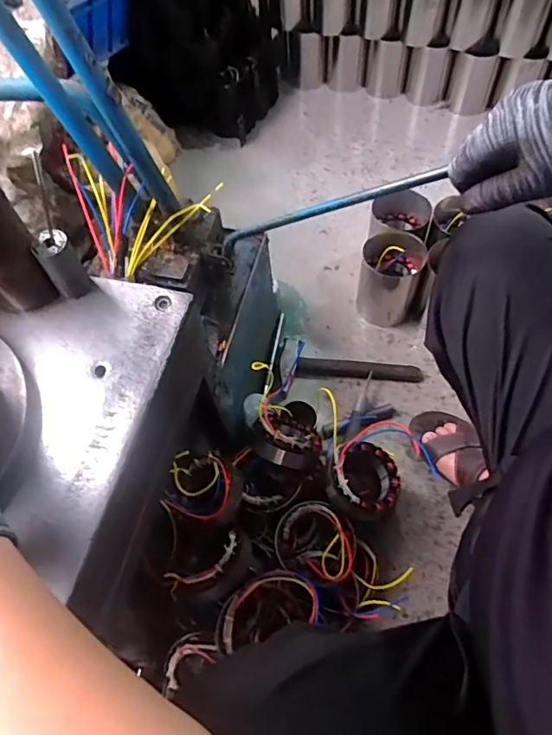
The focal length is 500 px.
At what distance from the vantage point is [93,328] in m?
0.551

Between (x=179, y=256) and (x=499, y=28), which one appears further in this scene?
(x=499, y=28)

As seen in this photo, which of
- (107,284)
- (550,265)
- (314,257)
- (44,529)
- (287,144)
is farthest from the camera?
(287,144)

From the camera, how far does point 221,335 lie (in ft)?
2.481

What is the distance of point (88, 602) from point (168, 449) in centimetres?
22.5

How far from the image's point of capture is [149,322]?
550 mm

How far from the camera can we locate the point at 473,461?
82.4 centimetres

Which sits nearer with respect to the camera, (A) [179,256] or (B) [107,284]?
(B) [107,284]

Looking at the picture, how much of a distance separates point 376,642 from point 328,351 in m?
0.688

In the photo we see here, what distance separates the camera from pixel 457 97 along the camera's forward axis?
140.1 cm

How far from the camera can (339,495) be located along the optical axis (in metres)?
0.731

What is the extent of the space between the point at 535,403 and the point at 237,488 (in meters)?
0.416

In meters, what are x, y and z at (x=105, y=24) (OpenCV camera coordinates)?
(-0.365, -0.737, 1.072)

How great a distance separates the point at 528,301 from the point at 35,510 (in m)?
0.520

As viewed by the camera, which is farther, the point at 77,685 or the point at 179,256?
the point at 179,256

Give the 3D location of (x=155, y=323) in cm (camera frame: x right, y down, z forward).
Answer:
(-13.3, -4.8, 54.8)

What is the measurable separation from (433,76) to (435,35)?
10.3 cm

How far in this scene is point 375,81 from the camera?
1.448m

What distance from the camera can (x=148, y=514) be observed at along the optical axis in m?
0.738

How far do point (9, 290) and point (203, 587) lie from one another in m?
0.439

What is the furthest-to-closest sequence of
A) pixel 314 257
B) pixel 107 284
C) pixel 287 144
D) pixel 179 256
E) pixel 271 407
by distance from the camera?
pixel 287 144 → pixel 314 257 → pixel 271 407 → pixel 179 256 → pixel 107 284

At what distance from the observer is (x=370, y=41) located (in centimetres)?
136.2

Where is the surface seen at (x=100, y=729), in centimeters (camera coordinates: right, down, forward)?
(-8.5, 17.6, 24.3)
